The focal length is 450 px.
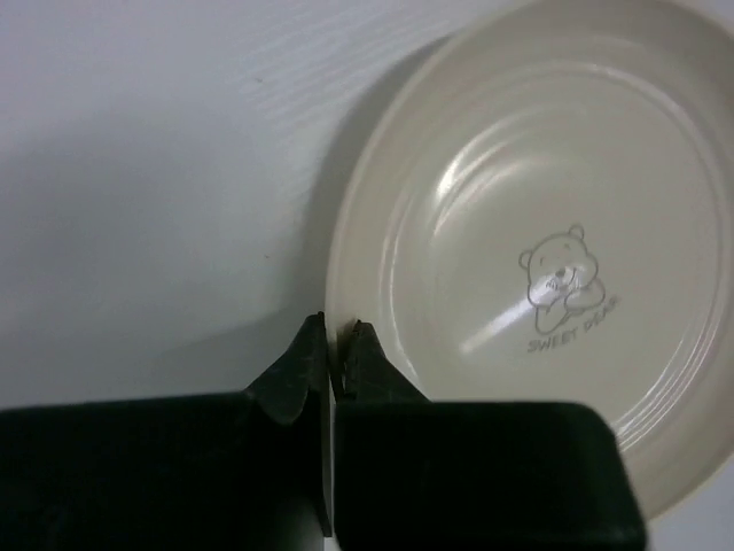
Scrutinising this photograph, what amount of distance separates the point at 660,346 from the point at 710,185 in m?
0.062

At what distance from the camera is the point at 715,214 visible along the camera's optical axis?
0.166 metres

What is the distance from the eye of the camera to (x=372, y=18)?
13.5 cm

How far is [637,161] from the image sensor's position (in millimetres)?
155

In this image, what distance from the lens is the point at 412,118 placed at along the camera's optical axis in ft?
0.446

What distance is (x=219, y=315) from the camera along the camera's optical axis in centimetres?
14.0

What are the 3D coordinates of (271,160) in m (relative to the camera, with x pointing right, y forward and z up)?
(-0.030, 0.135, 0.035)

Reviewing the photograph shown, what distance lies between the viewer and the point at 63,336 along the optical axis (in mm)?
132

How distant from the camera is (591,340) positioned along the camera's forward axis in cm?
16.4

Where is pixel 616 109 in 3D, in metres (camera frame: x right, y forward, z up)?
(0.083, 0.150, 0.056)

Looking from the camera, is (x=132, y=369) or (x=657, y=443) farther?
(x=657, y=443)

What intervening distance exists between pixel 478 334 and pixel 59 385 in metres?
0.132

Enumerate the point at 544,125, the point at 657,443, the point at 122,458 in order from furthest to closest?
the point at 657,443 > the point at 544,125 > the point at 122,458

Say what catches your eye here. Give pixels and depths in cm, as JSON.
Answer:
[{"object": "cream plate", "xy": [539, 254], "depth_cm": 15.2}]

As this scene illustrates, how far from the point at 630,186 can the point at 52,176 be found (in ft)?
0.599

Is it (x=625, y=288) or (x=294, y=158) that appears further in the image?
(x=625, y=288)

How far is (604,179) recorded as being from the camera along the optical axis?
15.4cm

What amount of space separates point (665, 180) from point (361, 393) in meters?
0.142
